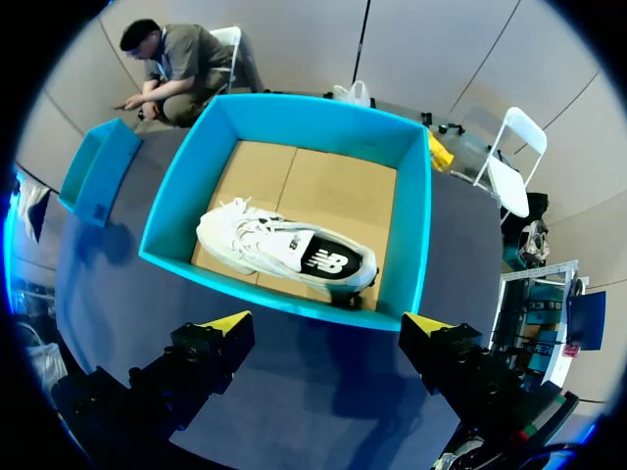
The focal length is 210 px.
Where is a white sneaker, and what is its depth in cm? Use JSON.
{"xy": [251, 239], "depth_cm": 25.9}
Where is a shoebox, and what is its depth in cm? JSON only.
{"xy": [358, 180], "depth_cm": 38.6}
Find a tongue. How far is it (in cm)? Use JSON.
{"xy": [286, 245], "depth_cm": 24.3}
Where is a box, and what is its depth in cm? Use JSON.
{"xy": [373, 136], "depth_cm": 32.2}
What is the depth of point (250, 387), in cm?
29.3
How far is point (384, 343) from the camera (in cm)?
32.6
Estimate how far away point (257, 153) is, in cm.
38.7
